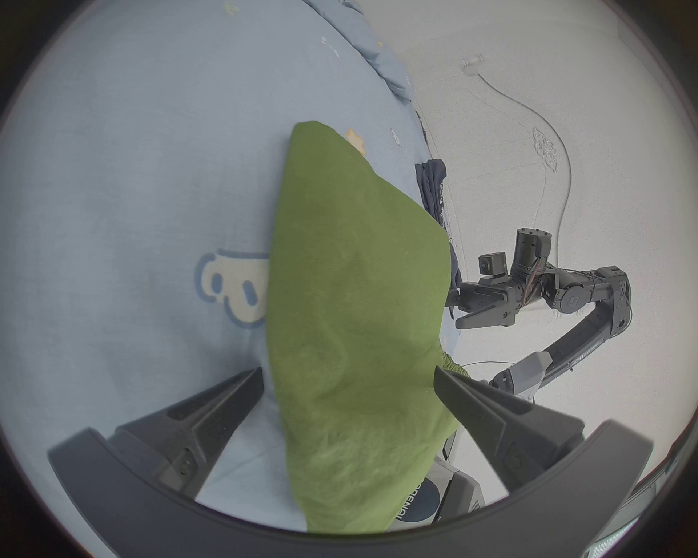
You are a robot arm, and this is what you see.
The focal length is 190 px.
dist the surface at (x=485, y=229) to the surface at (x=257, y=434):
94 cm.
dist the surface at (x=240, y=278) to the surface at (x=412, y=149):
57 cm.
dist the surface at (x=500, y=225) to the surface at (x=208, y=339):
95 cm.
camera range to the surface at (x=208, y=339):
7 cm.
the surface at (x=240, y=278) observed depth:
8 cm.
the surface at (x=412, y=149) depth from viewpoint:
46 cm.
